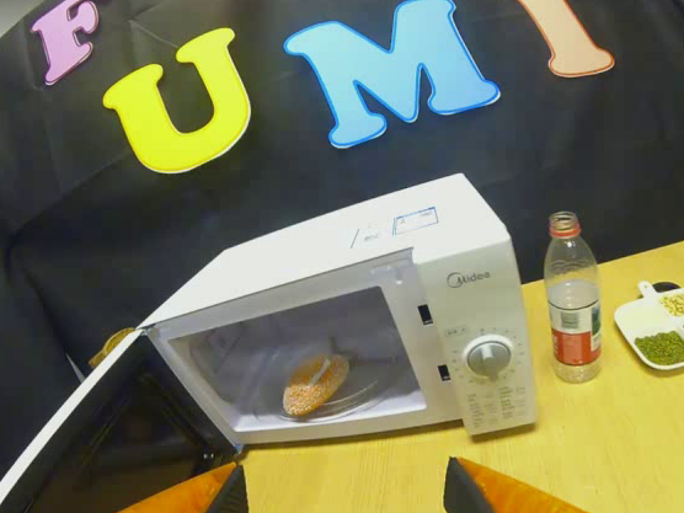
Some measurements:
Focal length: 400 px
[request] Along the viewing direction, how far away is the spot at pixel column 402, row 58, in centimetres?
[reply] It's 61.9 cm away.
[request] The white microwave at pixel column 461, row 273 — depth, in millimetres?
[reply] Roughly 306 mm from the viewpoint.
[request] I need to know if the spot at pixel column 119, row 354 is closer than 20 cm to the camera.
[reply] no
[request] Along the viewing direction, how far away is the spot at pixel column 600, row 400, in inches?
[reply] Estimated at 13.6 in.
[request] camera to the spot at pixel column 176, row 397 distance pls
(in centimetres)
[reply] Estimated at 42.1 cm.
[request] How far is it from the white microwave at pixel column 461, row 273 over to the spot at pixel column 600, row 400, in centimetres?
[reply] I'd say 26.0 cm.
